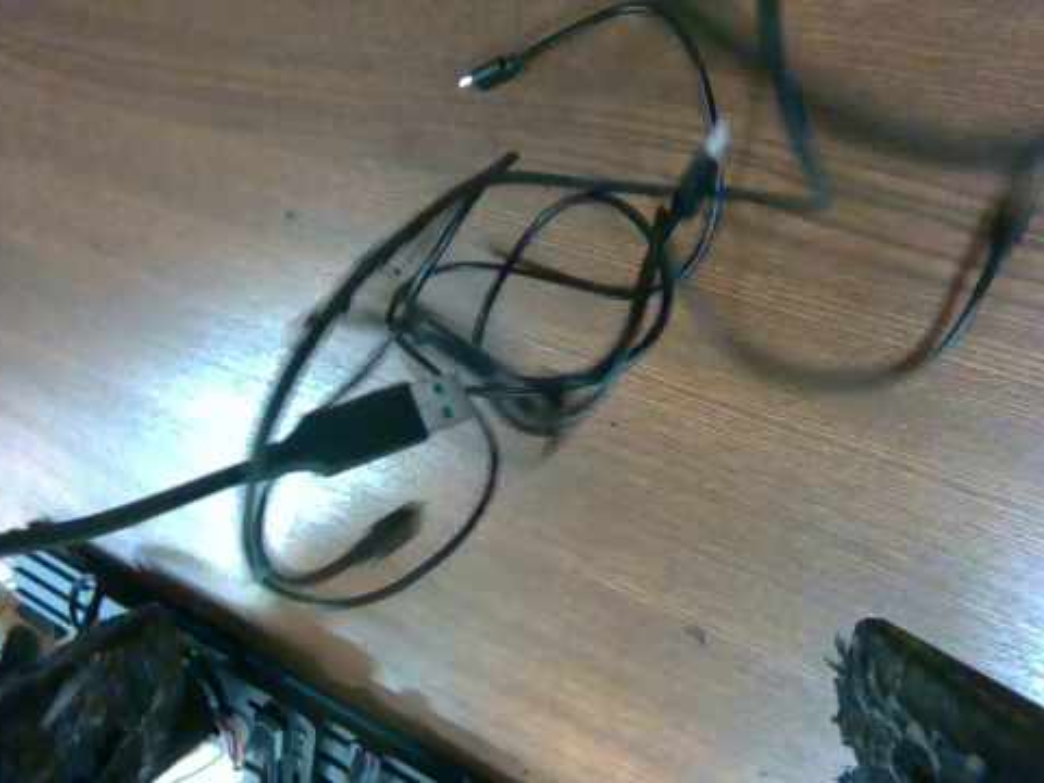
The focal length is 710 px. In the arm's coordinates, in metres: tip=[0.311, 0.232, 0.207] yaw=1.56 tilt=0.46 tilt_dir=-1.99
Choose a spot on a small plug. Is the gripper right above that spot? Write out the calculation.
Small plug: at (496, 72)
Going straight down, the gripper lands at: (744, 358)
Gap right in the image ≈ -0.108 m
Gap up in the image ≈ 0.115 m
Image right, in the arm's axes = (cos(yaw), sin(yaw)) = (cos(1.56), sin(1.56)) = (0.011, 1.000)
Image up, in the arm's axes = (-sin(yaw), cos(yaw)) = (-1.000, 0.011)
Move = gap right × image right + gap up × image up = -0.108 × (0.011, 1.000) + 0.115 × (-1.000, 0.011) = (-0.116, -0.107) m
Target = tip + move = (0.311, 0.232) + (-0.116, -0.107) = (0.195, 0.125) m
Length of the move = √((-0.116)² + (-0.107)²) = 0.158 m
Lined up (within 0.02 m)? 0.158 ≥ 0.02, so no
